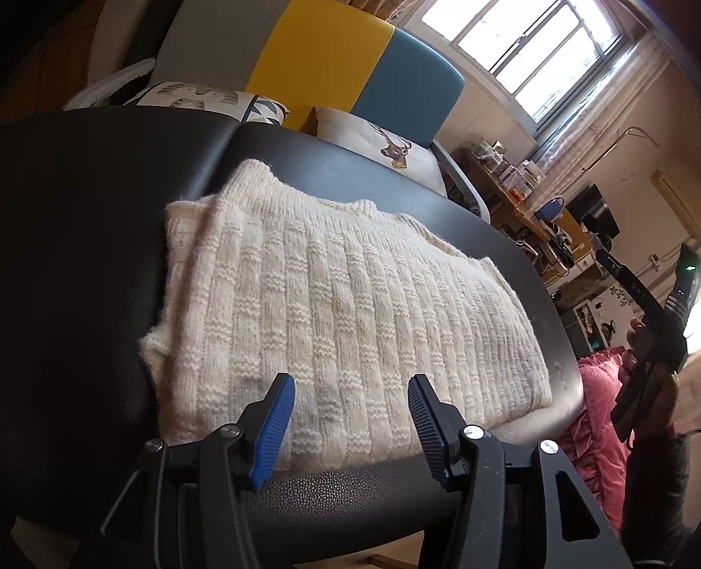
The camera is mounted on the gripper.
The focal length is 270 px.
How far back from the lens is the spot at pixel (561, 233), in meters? 1.405 meters
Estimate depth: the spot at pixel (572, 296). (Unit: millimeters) 2093 millimeters
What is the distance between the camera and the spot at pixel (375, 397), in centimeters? 15.9 centimeters
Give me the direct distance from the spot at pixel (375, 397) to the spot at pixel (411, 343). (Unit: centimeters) 5.3 centimeters
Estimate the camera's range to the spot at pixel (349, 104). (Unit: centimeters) 75.0 centimeters
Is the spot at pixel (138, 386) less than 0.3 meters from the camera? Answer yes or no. Yes
